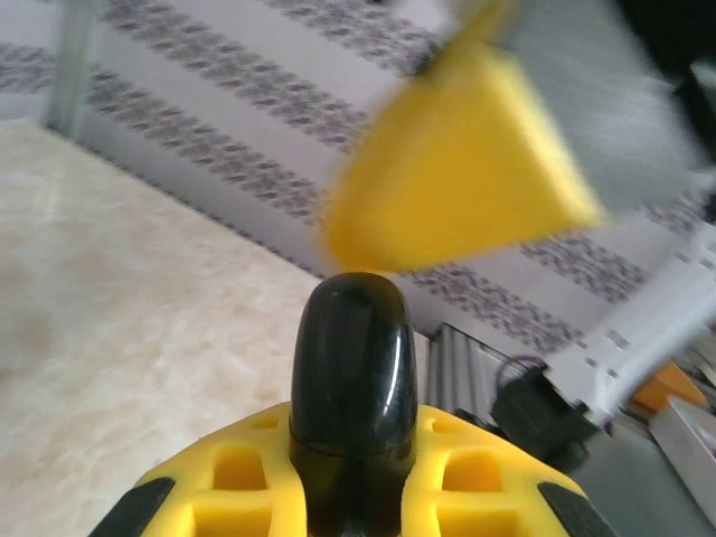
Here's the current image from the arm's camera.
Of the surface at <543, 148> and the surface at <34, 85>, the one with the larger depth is the surface at <34, 85>.
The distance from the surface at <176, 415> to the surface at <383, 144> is 34 centimetres.
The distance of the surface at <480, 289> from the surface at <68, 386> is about 58 centimetres.
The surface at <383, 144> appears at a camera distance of 12 centimetres.
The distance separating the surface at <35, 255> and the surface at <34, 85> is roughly 38 centimetres.
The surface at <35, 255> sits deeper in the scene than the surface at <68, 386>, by 10 centimetres.
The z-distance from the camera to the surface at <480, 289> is 72 centimetres.
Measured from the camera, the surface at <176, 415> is 37 centimetres away.
